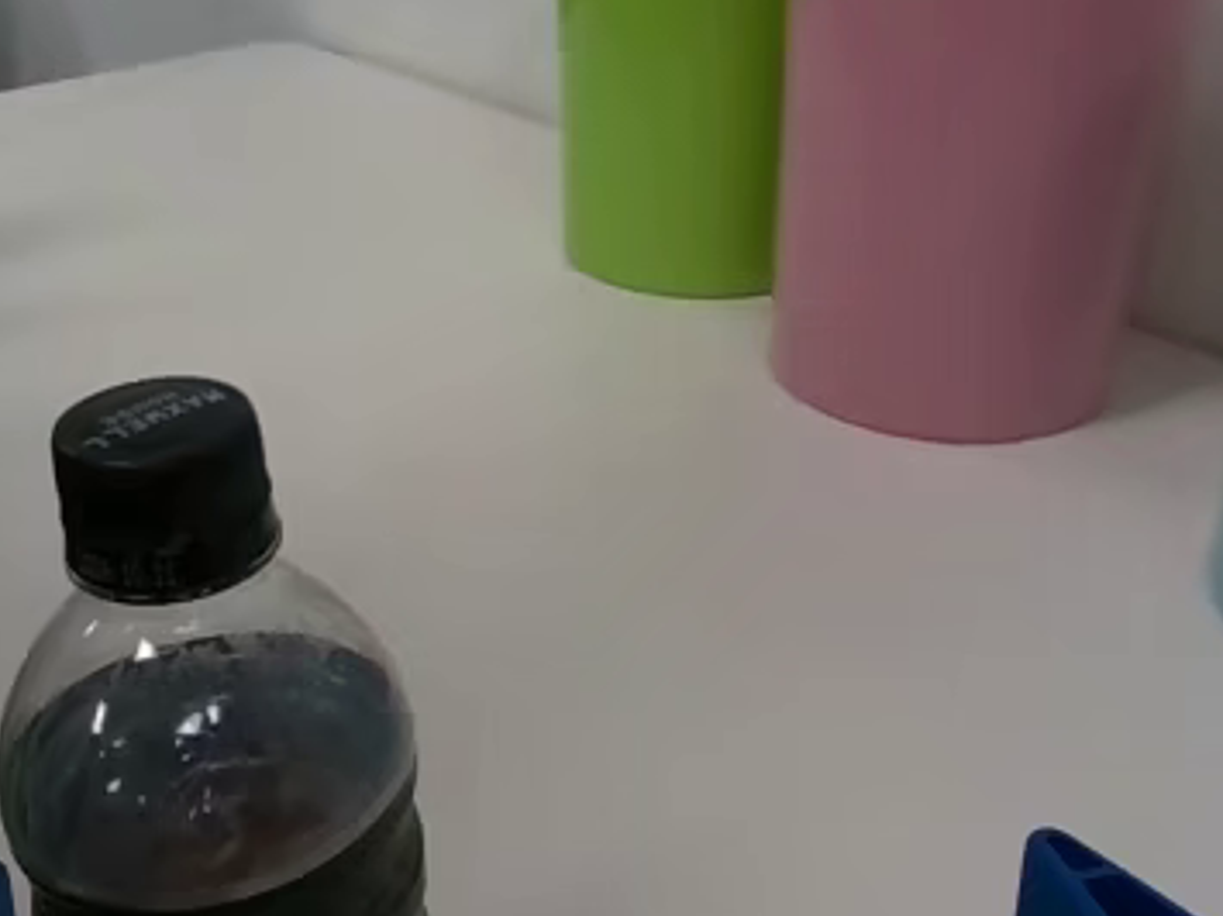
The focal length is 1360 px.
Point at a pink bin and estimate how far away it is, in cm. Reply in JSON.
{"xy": [980, 74], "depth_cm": 48.4}
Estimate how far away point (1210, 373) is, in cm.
61.5
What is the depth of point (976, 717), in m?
0.41
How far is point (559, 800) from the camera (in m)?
0.39
